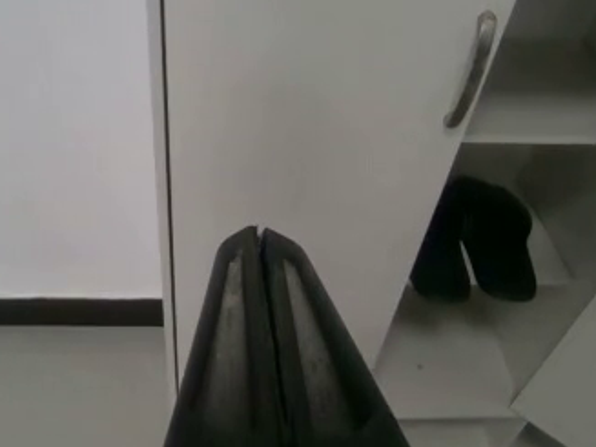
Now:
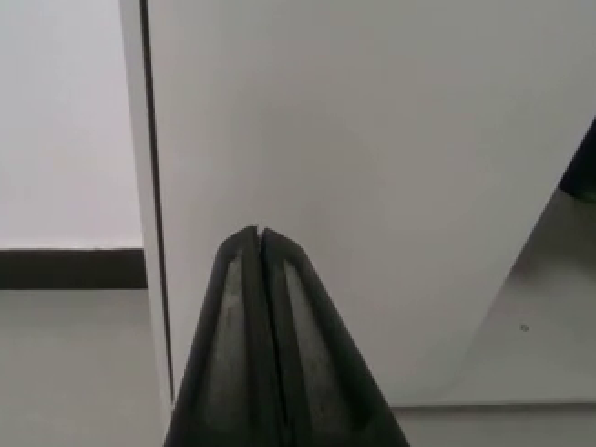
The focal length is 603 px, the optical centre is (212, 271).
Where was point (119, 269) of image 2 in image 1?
[140, 314]
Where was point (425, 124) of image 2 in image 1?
[327, 278]
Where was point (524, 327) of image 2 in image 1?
[420, 365]
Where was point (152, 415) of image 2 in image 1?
[165, 420]
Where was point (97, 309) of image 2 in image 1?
[123, 341]
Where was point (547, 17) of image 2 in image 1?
[382, 236]
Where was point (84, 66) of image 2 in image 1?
[125, 186]
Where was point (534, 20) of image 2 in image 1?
[376, 238]
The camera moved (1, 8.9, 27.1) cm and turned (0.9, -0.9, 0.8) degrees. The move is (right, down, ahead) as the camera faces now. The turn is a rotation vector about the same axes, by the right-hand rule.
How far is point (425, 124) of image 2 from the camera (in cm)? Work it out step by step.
Same point in image 1: (327, 278)
Lens distortion: small
With the camera's turn undone = (327, 278) rotated by (-0.9, 0.9, -0.8) degrees = (337, 286)
Disparity in y = 286 − 124 = 162 px
Pixels from centre = 286 − 271 = 15 px
Depth = (focal length × move down − pixels from centre × move ahead) / disparity = (603 × 8.9 − 15 × 27.1) / 162 = (5366.7 − 406.5) / 162 = 4960.2 / 162 = 30.6 cm
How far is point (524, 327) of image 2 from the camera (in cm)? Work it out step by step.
Same point in image 1: (420, 365)
Lens distortion: small
With the camera's turn undone = (420, 365) rotated by (-0.9, 0.9, -0.8) degrees = (433, 372)
Disparity in x = 433 − 524 = -91 px
Pixels from centre = 433 − 212 = 221 px
Depth = (focal length × move right − pixels from centre × move ahead) / disparity = (603 × 1 − 221 × 27.1) / (-91) = (603 − 5989.1) / (-91) = -5386.1 / (-91) = 59.2 cm
